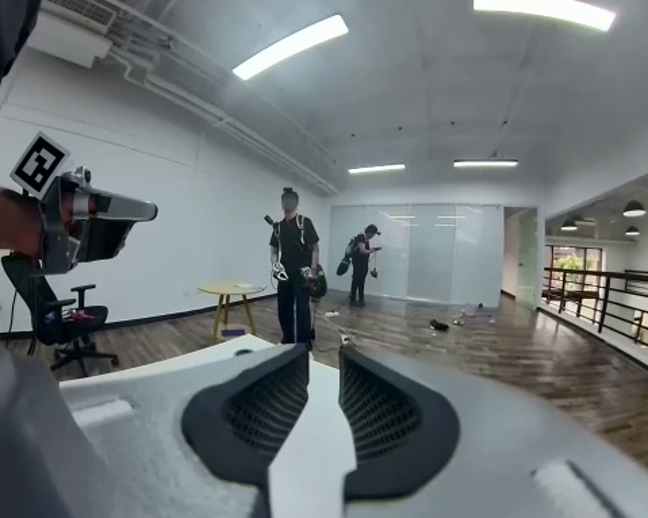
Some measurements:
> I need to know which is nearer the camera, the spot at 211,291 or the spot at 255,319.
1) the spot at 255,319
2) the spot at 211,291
2
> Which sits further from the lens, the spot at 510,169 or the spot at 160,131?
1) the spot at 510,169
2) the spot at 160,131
1
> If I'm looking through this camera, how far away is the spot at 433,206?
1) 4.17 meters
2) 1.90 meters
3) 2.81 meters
1
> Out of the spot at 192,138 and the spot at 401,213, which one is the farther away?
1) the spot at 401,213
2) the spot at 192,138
1
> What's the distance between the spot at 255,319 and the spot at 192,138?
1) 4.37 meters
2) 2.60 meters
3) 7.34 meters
2
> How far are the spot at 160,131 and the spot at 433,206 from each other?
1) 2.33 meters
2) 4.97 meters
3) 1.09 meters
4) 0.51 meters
2
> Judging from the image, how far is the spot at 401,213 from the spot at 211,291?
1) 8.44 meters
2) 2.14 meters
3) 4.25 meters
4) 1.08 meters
3
